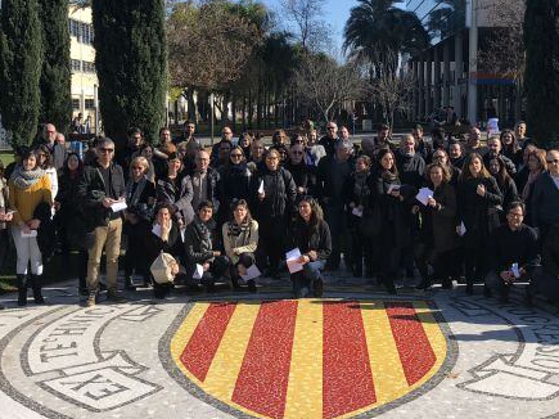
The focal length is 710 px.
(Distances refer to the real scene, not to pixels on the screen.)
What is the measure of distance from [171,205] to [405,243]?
121 inches

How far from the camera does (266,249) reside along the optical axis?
9.90 meters

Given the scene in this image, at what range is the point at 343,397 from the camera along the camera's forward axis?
5876mm

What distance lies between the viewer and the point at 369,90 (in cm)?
5121

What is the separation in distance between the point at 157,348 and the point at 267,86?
4550 cm

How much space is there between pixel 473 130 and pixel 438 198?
1685 millimetres

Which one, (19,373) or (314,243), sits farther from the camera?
(314,243)

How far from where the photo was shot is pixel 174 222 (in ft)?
30.2

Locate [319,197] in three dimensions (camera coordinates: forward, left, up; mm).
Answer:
(10534, -598, 186)

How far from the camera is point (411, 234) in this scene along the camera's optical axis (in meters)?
9.38

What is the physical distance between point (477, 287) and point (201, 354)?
416 cm

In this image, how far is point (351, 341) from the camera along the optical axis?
23.7 ft

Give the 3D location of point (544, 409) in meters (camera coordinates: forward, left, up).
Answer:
(5.55, -2.08, -1.56)

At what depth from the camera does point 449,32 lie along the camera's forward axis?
178 feet

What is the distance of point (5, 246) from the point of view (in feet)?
28.1

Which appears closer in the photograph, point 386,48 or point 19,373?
point 19,373

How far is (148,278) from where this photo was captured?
967cm

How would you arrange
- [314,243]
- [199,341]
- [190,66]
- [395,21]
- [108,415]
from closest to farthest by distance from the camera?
[108,415] < [199,341] < [314,243] < [190,66] < [395,21]

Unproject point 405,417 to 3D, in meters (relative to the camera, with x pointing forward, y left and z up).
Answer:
(5.49, -0.97, -1.58)

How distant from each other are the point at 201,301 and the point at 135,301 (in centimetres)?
81

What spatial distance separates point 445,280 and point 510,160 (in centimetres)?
260

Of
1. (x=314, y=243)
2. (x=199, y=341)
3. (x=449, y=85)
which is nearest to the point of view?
(x=199, y=341)
